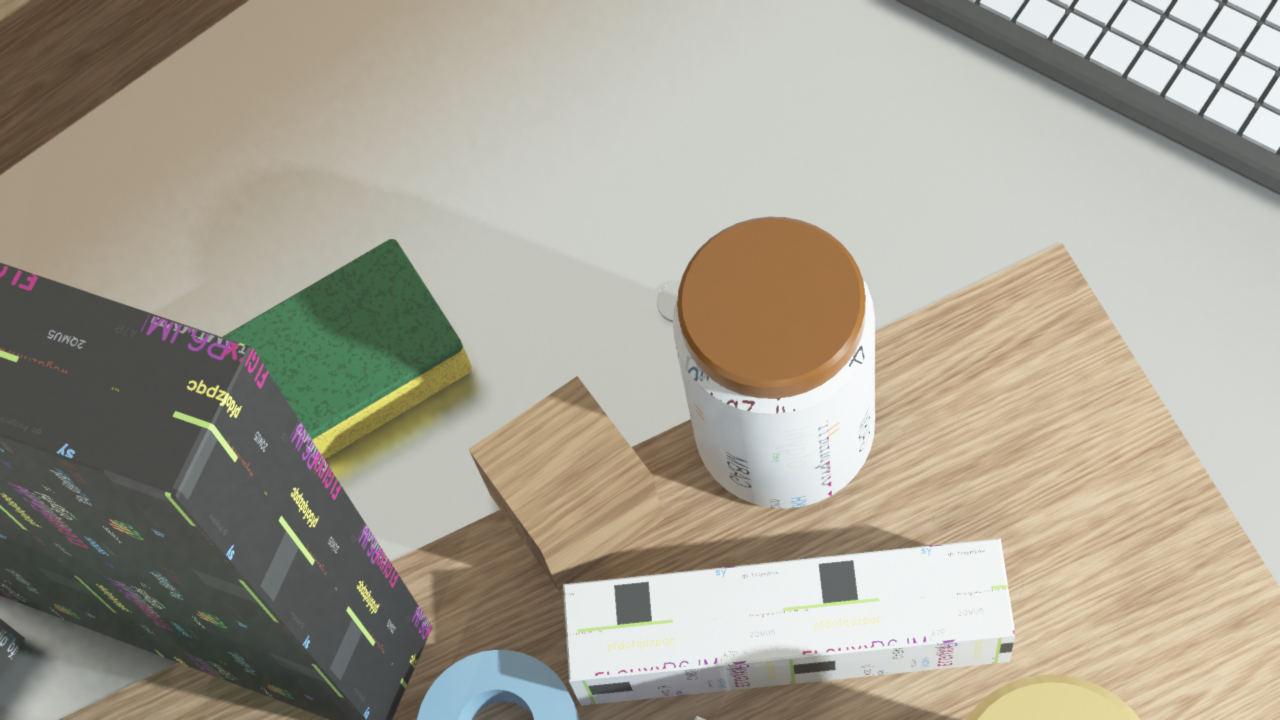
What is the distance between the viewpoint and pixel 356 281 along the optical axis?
0.963 metres

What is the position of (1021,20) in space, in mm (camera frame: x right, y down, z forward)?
(174, -154, 998)

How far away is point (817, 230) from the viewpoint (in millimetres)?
836

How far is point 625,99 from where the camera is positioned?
102.2 cm

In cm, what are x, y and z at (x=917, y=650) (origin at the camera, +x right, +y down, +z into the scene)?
(11.0, 11.5, 87.0)

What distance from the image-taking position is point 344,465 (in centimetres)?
96.2

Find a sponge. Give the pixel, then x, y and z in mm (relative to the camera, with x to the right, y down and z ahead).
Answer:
(357, 347), at (-122, -5, 951)

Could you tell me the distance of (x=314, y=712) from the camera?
2.992 feet

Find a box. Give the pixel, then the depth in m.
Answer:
(788, 622), 0.872 m

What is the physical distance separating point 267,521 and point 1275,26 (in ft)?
1.738

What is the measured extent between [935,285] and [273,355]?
0.957 ft

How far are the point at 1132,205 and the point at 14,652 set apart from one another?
52.5 centimetres

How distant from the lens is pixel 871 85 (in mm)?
1012

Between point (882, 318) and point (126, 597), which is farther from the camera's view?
point (882, 318)

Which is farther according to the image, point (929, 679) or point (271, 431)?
point (929, 679)

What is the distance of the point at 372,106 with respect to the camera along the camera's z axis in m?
1.034

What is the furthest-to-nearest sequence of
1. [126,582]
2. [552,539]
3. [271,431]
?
[552,539] > [126,582] > [271,431]

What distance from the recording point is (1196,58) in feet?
3.219
